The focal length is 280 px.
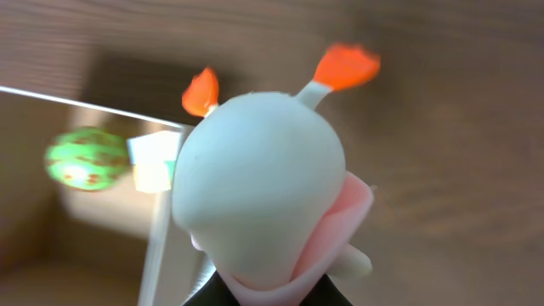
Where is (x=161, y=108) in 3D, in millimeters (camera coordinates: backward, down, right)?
(-305, -48, -119)

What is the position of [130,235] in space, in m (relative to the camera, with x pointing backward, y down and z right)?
(-0.308, 0.093, -0.156)

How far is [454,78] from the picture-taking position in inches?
10.42

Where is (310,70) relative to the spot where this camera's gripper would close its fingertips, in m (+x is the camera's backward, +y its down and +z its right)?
(-0.188, -0.118, 0.043)

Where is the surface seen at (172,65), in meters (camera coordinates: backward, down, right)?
(-0.303, -0.095, -0.107)

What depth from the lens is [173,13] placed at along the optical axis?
30.3 centimetres

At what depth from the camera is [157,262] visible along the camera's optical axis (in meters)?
0.198

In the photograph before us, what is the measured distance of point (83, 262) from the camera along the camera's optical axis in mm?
314

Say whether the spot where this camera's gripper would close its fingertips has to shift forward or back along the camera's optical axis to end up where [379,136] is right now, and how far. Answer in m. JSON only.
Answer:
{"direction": "forward", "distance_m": 0.180}

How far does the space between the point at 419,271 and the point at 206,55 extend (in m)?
0.310

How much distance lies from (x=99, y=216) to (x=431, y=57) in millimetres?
392

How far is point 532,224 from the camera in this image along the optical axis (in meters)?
0.256

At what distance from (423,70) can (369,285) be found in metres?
0.220

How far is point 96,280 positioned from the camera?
0.968 ft

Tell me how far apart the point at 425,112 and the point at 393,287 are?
17.6 centimetres

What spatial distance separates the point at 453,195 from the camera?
0.869 ft

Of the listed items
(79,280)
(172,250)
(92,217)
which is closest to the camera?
(172,250)

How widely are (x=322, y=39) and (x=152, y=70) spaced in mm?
188

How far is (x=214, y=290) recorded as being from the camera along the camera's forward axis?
61mm

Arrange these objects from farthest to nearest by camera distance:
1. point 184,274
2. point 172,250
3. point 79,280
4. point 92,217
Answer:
point 92,217 → point 79,280 → point 184,274 → point 172,250

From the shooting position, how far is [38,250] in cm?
30.5

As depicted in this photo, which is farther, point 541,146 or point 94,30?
point 94,30

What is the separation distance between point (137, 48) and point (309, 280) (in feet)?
1.067

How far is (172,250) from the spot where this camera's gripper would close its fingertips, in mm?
151

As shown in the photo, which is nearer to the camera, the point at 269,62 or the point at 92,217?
the point at 269,62

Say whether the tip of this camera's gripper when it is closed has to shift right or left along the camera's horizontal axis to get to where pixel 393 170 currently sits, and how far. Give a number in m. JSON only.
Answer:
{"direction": "right", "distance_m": 0.124}

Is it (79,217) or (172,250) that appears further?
(79,217)
